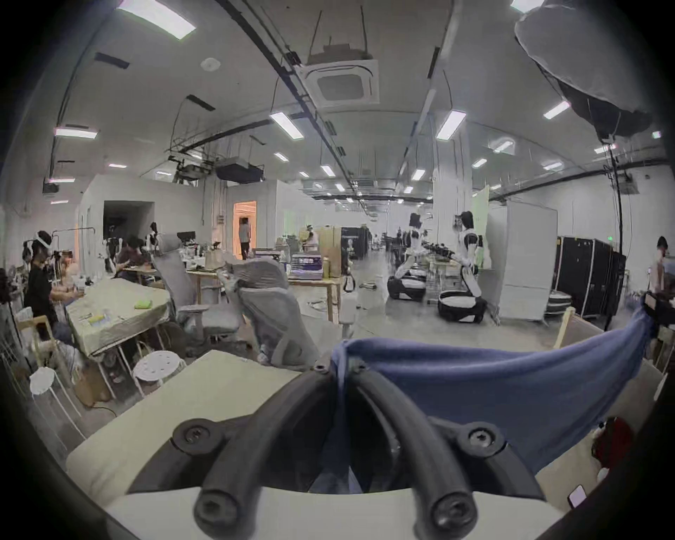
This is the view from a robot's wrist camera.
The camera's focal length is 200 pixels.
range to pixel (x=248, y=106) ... 3.23 m.
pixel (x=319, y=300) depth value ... 3.28 m.
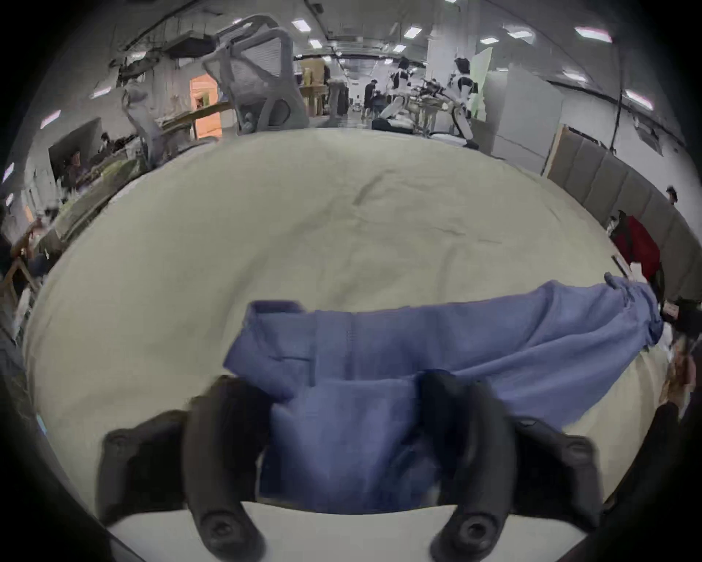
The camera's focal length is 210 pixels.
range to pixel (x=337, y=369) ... 0.13 m.
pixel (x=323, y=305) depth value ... 0.13 m.
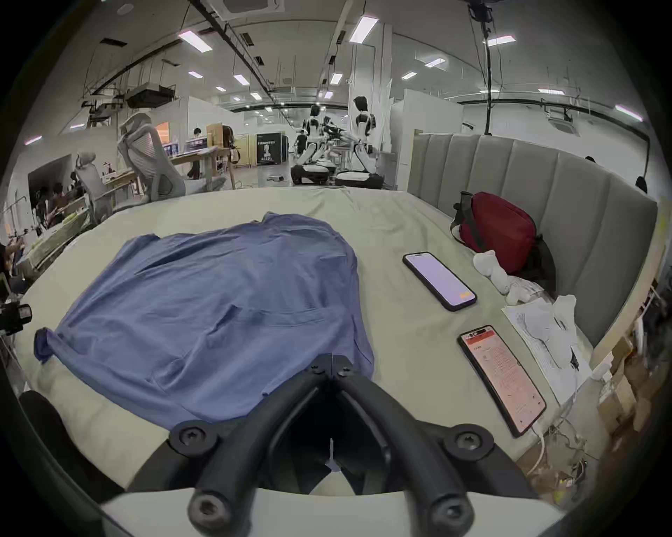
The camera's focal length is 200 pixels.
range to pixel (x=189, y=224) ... 0.50 m.
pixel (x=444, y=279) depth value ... 0.33 m.
